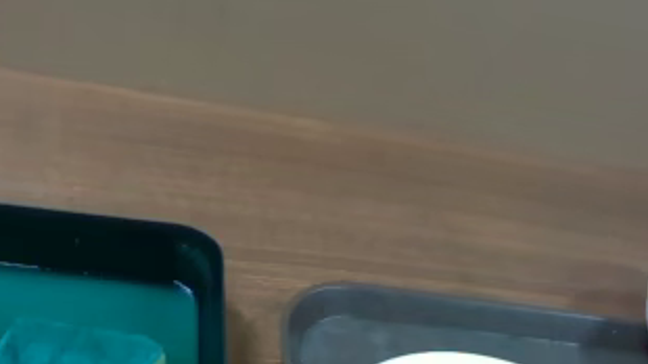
the point at (44, 264) or the point at (83, 164) farther away: point at (83, 164)
nearest to cam (the point at (191, 87)|the point at (327, 193)): point at (327, 193)
deeper object, the point at (481, 72) vs the point at (114, 151): point at (481, 72)
